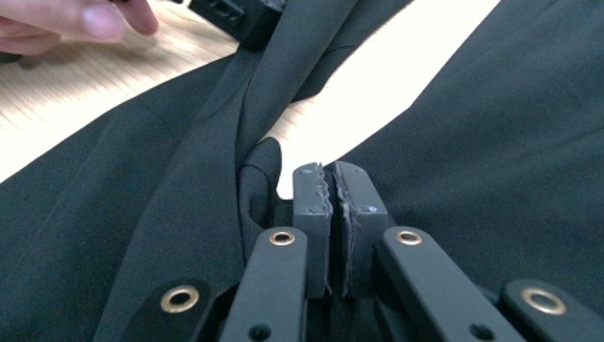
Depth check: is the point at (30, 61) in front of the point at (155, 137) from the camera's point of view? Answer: No
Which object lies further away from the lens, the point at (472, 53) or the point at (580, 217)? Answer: The point at (472, 53)
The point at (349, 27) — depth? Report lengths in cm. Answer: 17.2 centimeters
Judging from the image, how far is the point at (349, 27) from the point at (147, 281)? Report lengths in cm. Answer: 15.6 centimeters
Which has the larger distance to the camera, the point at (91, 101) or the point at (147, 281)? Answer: The point at (91, 101)
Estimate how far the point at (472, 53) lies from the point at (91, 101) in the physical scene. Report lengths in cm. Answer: 21.0 centimeters
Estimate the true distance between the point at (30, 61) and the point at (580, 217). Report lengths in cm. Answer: 29.1 centimeters
